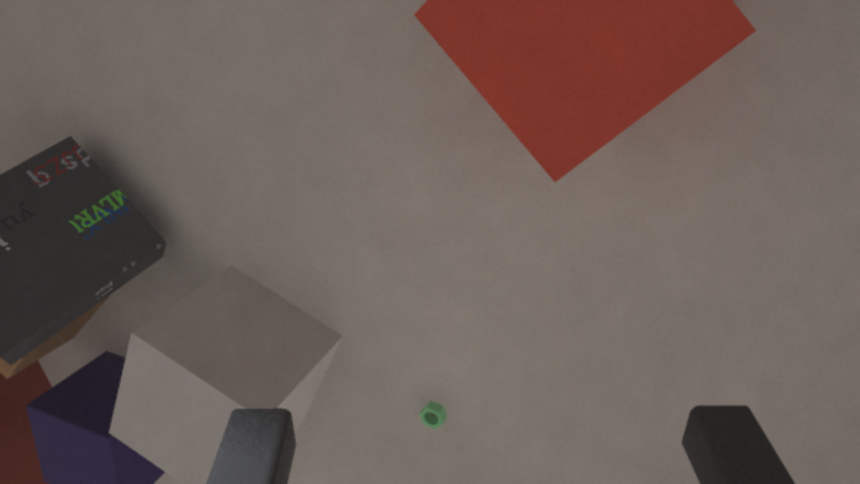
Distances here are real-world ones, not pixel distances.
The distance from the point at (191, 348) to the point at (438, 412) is 0.102 metres.
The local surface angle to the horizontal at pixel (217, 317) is 90 deg.
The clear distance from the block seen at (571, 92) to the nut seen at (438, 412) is 0.132 metres.
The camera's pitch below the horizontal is 59 deg.
